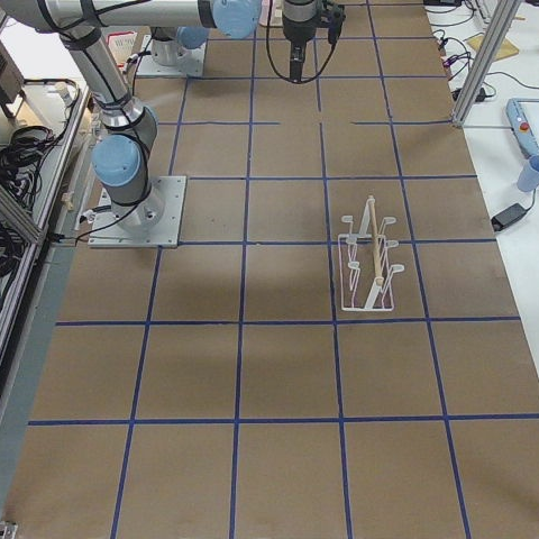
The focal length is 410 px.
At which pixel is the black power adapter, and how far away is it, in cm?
(515, 210), 130.0 cm
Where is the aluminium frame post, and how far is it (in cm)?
(502, 23), 109.9 cm
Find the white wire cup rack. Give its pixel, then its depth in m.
(366, 275), 1.112 m
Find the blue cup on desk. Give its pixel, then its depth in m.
(537, 168), 1.303 m
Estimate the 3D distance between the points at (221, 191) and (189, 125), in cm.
31.6
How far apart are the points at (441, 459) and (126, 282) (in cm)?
88.4
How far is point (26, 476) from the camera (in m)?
0.89
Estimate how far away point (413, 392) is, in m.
0.97
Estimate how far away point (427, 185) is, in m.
1.28
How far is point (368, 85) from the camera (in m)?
1.51
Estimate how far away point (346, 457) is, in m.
0.91
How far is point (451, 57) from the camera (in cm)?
165.3
